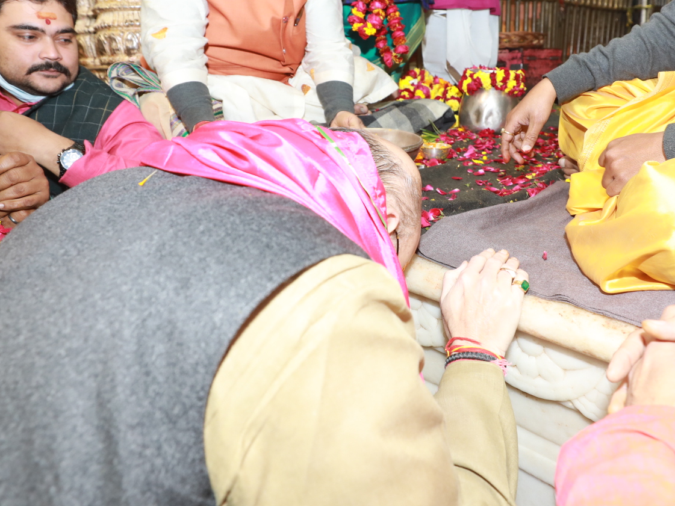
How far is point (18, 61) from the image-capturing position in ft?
7.31

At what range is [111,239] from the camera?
0.80 meters

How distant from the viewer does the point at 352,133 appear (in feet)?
3.80

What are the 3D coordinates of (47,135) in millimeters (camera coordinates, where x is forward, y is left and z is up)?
(2151, 1066, 446)

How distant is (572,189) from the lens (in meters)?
1.75

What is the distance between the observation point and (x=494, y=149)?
2.97 meters

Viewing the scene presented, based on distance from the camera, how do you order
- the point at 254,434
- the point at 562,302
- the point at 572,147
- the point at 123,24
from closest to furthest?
1. the point at 254,434
2. the point at 562,302
3. the point at 572,147
4. the point at 123,24

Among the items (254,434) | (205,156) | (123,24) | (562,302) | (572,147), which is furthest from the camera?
(123,24)

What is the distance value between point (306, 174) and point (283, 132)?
12 centimetres

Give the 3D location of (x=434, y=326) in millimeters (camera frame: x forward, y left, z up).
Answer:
(1731, -301, -220)

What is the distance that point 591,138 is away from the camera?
1.93 m

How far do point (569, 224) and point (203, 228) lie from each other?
3.98 feet

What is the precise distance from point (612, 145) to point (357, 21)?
242cm

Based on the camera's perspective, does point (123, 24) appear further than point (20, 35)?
Yes

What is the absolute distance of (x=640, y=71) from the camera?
76.8 inches

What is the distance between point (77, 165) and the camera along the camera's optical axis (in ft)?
6.88

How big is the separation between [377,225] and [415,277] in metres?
0.68

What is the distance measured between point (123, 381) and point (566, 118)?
196cm

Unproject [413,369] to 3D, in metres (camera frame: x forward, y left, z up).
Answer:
(0.74, -0.10, -0.15)

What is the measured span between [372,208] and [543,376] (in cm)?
76

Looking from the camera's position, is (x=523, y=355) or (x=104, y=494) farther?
(x=523, y=355)

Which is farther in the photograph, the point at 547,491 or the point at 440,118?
the point at 440,118

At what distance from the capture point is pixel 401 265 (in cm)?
128
